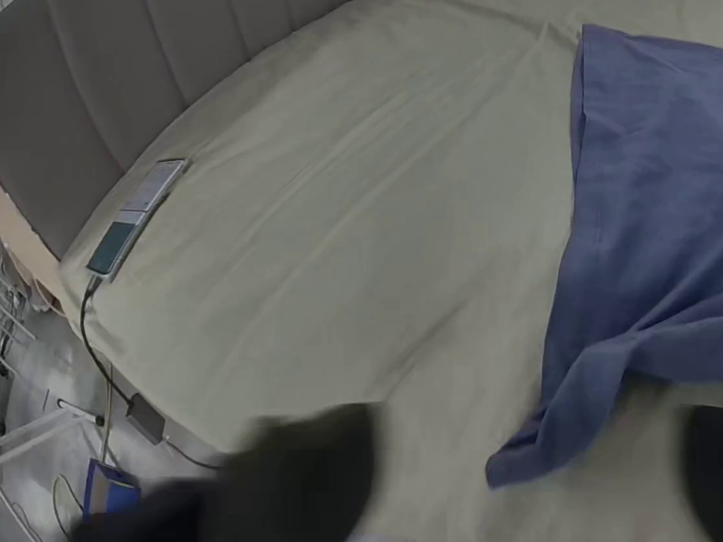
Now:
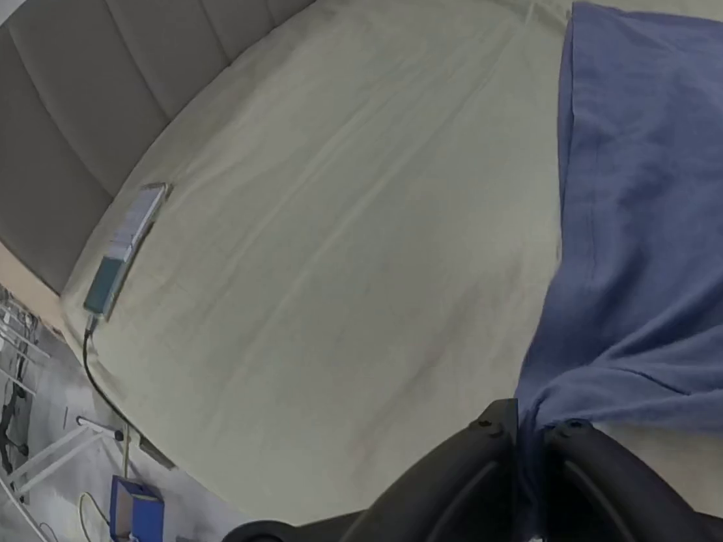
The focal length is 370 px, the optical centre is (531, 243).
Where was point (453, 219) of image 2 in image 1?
[476, 194]
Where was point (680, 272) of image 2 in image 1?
[682, 242]
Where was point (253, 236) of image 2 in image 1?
[277, 204]
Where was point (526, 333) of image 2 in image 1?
[544, 288]
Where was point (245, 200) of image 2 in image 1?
[270, 174]
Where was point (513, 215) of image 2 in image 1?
[531, 193]
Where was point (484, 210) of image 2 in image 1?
[505, 188]
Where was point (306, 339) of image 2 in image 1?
[329, 291]
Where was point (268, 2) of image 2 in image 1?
[290, 5]
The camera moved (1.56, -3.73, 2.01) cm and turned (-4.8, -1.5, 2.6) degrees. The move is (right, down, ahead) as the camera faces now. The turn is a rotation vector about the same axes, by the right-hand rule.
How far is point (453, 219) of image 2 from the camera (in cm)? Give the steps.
Match in image 1: (476, 194)
Lens distortion: small
Corrected for the turn = (476, 194) rotated by (4.8, 1.5, -2.6) degrees = (482, 165)
Shift in y = 165 - 219 = -54 px
Pixels from centre = 165 - 243 = -78 px
Depth = (focal length · move down - pixels from centre · move ahead) / shift = (370 · (-3.73) - (-78) · 2.01) / (-54) = (-1380.1 - (-156.78)) / (-54) = -1223.32 / (-54) = 22.7 cm
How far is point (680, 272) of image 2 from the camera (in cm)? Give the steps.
Match in image 1: (682, 242)
Lens distortion: too large to triangulate
Estimated depth ≈ 18.5 cm
